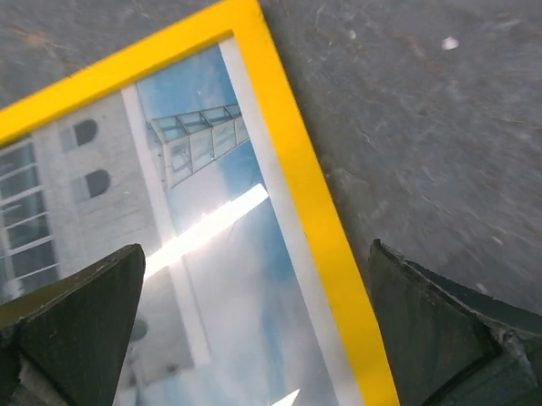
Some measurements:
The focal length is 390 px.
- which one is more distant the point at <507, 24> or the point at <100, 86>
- the point at <100, 86>
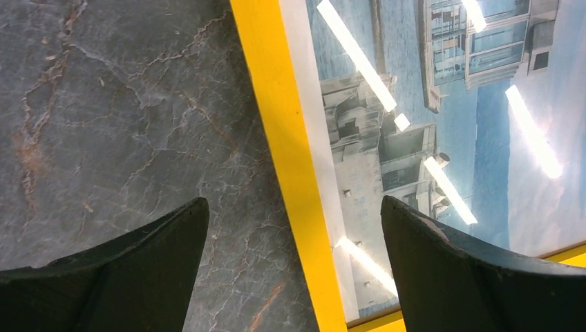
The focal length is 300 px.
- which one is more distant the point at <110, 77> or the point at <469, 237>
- the point at <110, 77>
